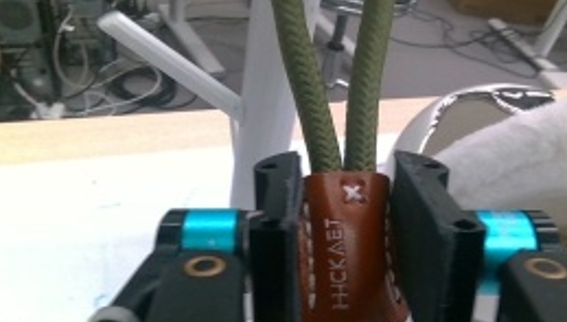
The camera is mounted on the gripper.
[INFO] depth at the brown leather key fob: 96 mm
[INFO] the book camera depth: Not in this picture
